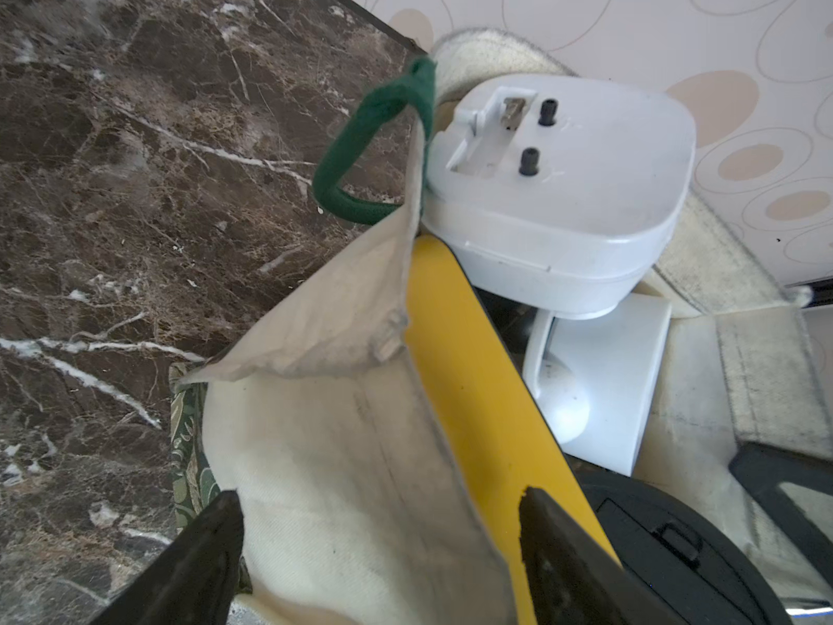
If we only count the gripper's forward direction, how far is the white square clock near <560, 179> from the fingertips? about 2.6 inches
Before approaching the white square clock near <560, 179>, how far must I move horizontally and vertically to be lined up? 2.5 inches right, 2.8 inches up
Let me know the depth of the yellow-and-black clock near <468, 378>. about 4.4 inches
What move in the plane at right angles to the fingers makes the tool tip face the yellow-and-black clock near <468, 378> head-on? 1.1 inches right, 0.8 inches up
